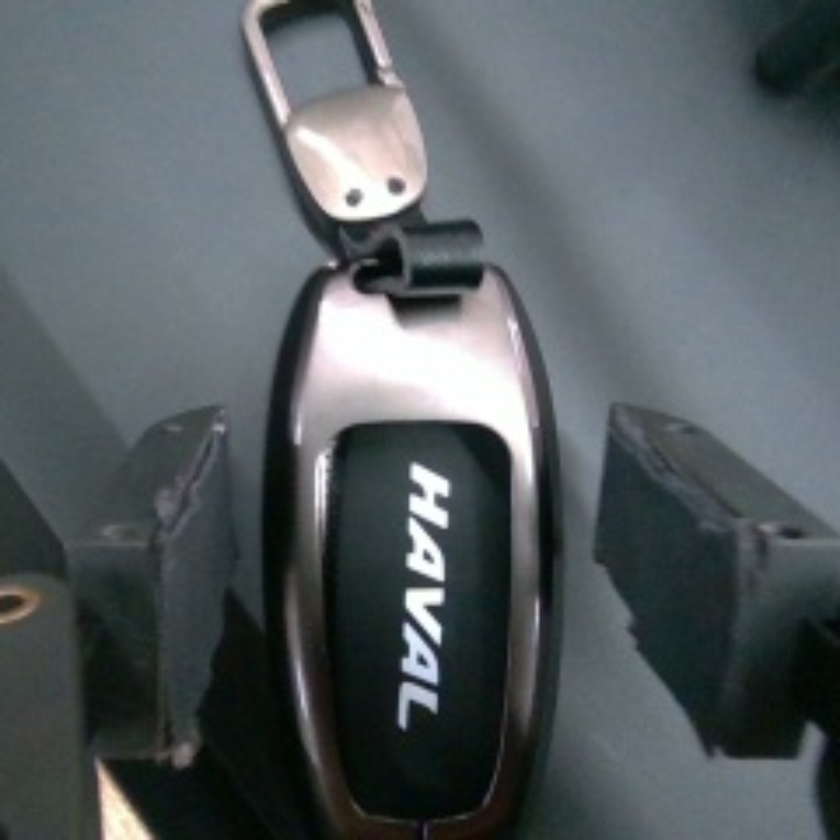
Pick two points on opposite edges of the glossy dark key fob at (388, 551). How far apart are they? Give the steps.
Physical size: about 3.4 cm
Edge pixels: (271, 551), (558, 551)
Size in pixels = 558 - 271 = 287 px
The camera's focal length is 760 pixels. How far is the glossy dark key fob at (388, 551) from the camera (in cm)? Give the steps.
Distance from the camera = focal length * physical size / size in pixels = 760 * 3.4 / 287 = 9.0 cm
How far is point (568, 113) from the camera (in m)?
0.126
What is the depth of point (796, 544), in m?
0.064
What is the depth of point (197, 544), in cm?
7.8
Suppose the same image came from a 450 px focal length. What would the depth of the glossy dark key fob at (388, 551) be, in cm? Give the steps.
Distance from the camera = focal length * physical size / size in pixels = 450 * 3.4 / 287 = 5.3 cm
